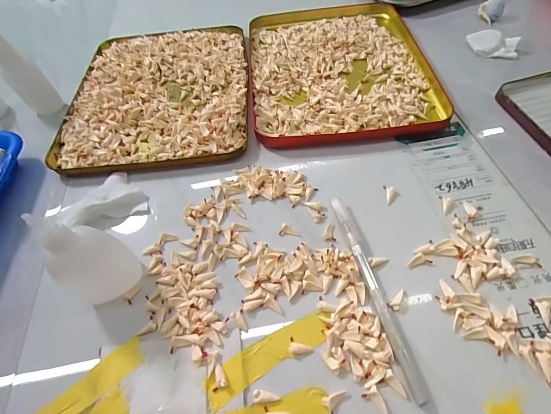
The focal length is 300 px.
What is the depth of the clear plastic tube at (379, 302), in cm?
21.7
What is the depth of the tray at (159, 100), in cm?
35.1
